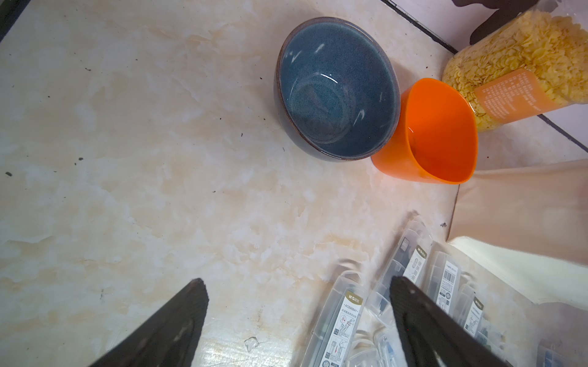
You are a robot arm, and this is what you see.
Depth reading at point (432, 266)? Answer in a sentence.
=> The distance from the camera to point (432, 266) is 28.2 centimeters.
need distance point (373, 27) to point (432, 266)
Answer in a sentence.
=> From point (373, 27) to point (432, 266) it is 33.9 centimeters.
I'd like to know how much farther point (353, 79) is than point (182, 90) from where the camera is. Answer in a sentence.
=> Compared with point (182, 90), point (353, 79) is farther from the lens by 3.7 centimeters.
